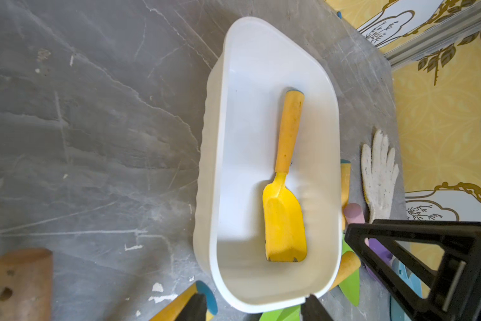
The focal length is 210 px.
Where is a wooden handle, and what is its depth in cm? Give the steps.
Location: (294, 97)
Edges: (280, 172), (296, 90)
Span in the image = √((296 - 280)² + (172 - 90)²) = 84 px
True span ≈ 10.1 cm
Distance from the camera = focal length · true span / span in the image = 210 · 10.1 / 84 = 25.2 cm
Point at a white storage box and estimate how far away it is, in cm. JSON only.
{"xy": [262, 65], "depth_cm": 25.0}
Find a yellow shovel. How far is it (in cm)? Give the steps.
Location: (285, 235)
Edges: (282, 110), (285, 261)
Span in the image = √((285 - 282)² + (261 - 110)²) = 151 px
True span ≈ 17.6 cm
Distance from the camera = focal length · true span / span in the image = 210 · 17.6 / 151 = 24.5 cm
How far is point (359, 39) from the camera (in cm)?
49.2
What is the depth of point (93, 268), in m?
0.16
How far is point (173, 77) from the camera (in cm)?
21.3
